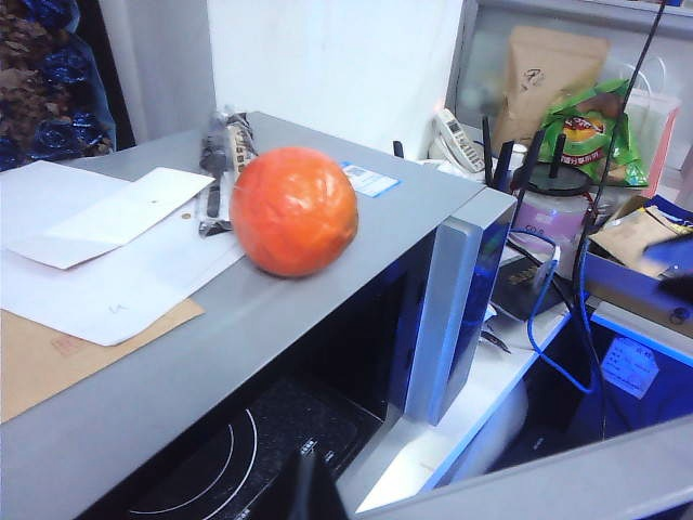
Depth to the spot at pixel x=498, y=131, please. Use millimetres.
approximately 1085 mm
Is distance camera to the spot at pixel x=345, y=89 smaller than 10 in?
nope
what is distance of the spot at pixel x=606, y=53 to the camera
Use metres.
approximately 0.908 m
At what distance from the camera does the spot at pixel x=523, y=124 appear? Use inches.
approximately 40.4 in
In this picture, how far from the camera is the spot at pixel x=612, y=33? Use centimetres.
approximately 96.6 cm
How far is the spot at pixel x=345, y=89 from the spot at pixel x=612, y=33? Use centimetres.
approximately 56.3 cm
